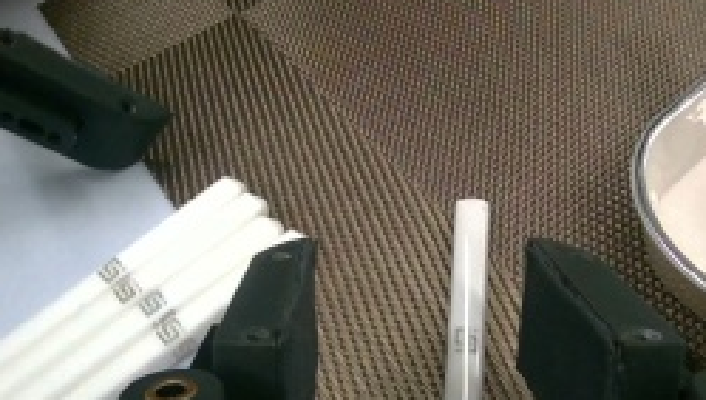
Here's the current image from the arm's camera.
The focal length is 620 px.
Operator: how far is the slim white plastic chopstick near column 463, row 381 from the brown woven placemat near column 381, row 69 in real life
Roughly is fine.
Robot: 9 centimeters
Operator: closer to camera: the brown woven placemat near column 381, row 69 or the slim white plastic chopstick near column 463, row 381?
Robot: the slim white plastic chopstick
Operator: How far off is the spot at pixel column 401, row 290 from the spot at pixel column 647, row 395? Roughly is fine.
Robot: 7 centimeters
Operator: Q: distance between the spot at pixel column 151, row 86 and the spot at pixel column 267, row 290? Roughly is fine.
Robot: 12 centimeters
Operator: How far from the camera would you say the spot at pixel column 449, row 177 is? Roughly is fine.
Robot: 15 centimeters
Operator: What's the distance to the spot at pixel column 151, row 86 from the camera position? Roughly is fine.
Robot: 18 centimeters
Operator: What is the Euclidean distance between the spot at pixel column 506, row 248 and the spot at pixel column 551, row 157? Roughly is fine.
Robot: 3 centimeters
